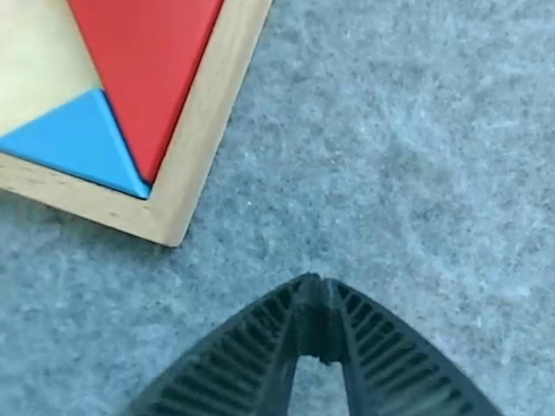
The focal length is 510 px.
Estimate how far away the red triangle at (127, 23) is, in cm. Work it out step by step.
Actual span ≈ 4.1 cm
Opposite edges: (68, 0), (201, 52)
Span in the image = √((201 - 68)² + (52 - 0)²) = 143 px
Depth = focal length × actual span / span in the image = 510 × 4.1 / 143 = 14.6 cm
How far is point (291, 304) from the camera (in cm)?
11.2
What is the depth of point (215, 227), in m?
0.140
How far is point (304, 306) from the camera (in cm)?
11.1
